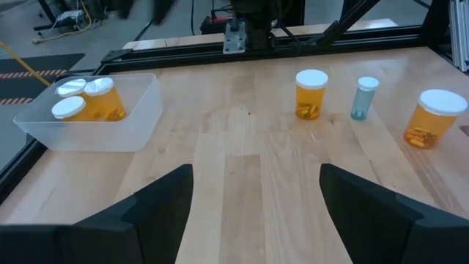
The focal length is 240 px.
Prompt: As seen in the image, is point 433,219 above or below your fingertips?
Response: Below.

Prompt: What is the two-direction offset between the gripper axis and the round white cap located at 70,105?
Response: 255 mm to the left; 23 mm down.

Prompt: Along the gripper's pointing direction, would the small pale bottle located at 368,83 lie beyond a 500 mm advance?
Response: No.

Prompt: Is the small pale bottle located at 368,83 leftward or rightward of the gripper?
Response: Right.

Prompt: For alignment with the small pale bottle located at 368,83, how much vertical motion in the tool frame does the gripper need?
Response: 10 mm up.

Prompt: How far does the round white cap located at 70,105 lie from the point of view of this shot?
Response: 347 mm.

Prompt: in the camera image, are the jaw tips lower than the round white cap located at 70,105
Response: Yes.

